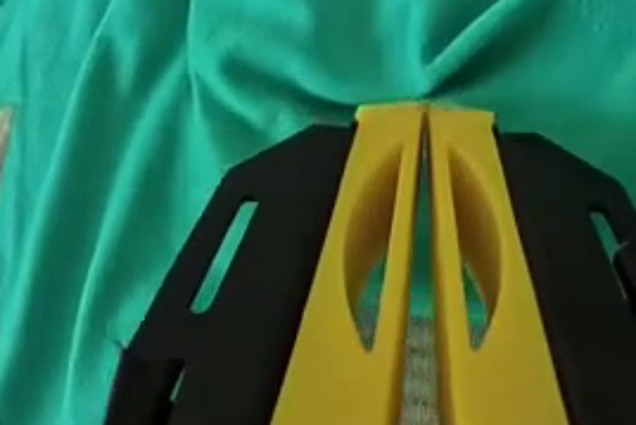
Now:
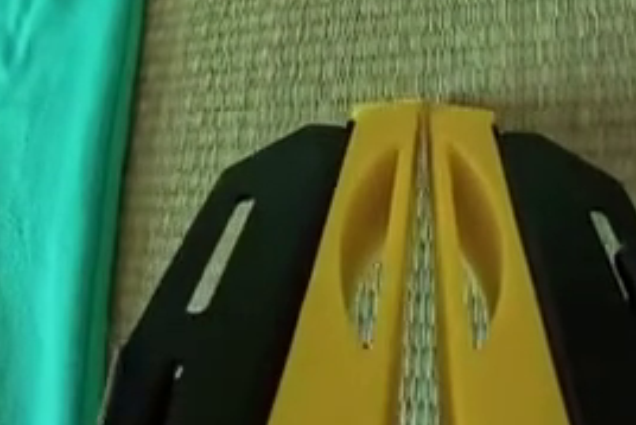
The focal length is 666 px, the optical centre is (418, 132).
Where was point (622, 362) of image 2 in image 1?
on the gripper
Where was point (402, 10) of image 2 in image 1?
out of view
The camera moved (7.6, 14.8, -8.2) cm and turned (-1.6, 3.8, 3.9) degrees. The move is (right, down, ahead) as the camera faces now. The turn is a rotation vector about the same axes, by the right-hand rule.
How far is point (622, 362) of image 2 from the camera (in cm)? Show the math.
Match in image 1: it moves with the camera, so can't triangulate
Depth ≈ 7.4 cm
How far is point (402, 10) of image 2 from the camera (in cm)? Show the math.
Match in image 1: out of view, so can't triangulate
Depth ≈ 19.0 cm
